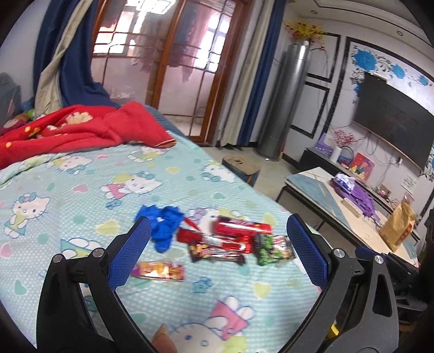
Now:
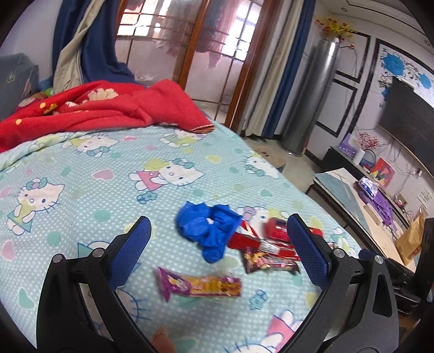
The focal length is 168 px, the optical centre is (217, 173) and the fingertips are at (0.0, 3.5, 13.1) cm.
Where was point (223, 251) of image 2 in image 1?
[170, 243]
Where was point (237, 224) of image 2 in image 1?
[179, 220]
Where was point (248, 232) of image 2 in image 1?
[193, 227]
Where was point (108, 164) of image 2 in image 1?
[84, 179]
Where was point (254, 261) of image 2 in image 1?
[197, 251]
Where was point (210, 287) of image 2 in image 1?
[157, 271]
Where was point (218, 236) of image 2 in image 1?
[165, 231]
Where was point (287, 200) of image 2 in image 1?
[240, 201]
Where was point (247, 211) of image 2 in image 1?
[198, 212]
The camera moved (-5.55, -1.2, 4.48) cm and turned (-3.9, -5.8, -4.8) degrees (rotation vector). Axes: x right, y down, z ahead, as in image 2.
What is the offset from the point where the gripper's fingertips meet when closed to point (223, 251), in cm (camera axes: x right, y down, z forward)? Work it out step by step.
Match in image 1: (170, 243)
Lens distortion: too large to triangulate
Depth by eye ≈ 17.0 cm
Right of the camera ≈ 0.7 cm
Down from the camera ≈ 8.7 cm
Offset = (right, down, depth) - fingertips = (0.7, 8.7, 17.0) - (0.0, 3.5, 13.1) = (0.7, 5.2, 3.9) cm
If I closed now, would that point be between the fingertips? no
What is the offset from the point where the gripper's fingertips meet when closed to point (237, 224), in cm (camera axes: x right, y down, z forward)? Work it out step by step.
Match in image 1: (179, 220)
Lens distortion: small
Without the rotation = (179, 220) rotated by (3.9, 5.8, 4.8) degrees = (194, 205)
Disparity in x = 194 - 237 = -43 px
Pixels from centre = 194 - 217 = -23 px
Depth = (focal length * move right - pixels from centre * move ahead) / disparity = (168 * (-5.55) - (-23) * 4.48) / (-43) = (-932.4 - (-103.04)) / (-43) = -829.36 / (-43) = 19.3 cm
Right of the camera ≈ 2.4 cm
Down from the camera ≈ 6.2 cm
Offset = (right, down, depth) - fingertips = (2.4, 6.2, 19.3) - (0.0, 3.5, 13.1) = (2.4, 2.7, 6.2) cm
If I closed now, would that point be between the fingertips? no
